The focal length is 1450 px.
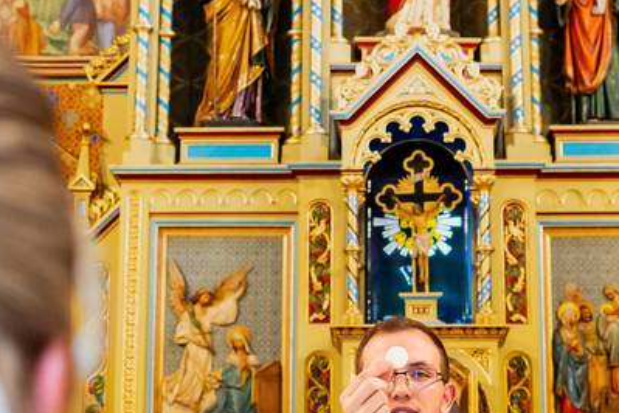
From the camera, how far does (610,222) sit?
8.03 metres

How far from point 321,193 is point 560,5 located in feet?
6.20

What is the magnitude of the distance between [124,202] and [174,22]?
1.29 m

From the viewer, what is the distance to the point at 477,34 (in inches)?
344

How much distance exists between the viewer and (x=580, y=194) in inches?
318

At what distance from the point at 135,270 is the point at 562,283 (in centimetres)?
236

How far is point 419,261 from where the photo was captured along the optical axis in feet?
26.2

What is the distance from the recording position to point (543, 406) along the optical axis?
772cm

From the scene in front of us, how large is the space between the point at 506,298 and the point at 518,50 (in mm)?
1493

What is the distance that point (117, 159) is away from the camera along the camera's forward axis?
8742 millimetres

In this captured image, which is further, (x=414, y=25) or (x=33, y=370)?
(x=414, y=25)

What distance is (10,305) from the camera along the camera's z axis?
3.98ft

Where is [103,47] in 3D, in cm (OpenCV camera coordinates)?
(-129, -99, 919)

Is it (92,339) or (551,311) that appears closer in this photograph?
(92,339)

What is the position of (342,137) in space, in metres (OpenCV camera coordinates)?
(0.18, -0.38, 7.98)

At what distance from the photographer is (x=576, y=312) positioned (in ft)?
25.9

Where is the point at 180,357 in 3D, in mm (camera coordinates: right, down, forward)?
(-706, 833, 8035)

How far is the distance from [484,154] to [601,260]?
2.98 ft

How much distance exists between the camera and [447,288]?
26.7ft

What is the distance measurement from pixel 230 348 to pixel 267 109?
1487 mm
